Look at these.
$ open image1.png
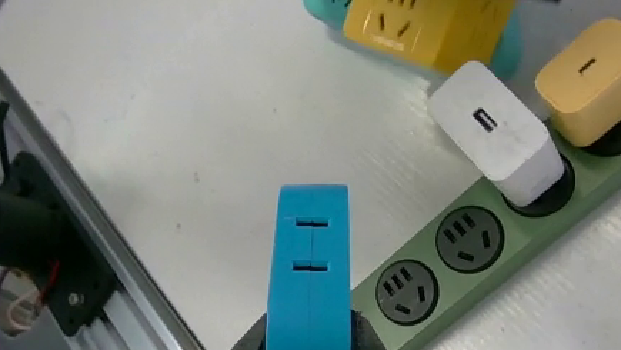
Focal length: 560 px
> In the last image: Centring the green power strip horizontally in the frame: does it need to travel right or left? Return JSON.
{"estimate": "left"}
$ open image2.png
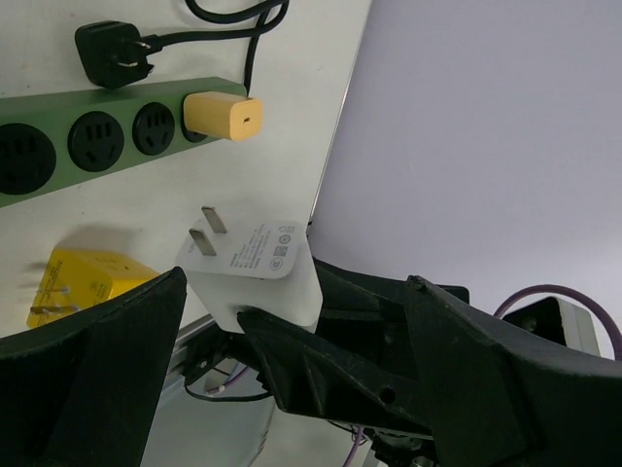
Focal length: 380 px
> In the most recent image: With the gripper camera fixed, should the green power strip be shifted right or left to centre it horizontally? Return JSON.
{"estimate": "right"}
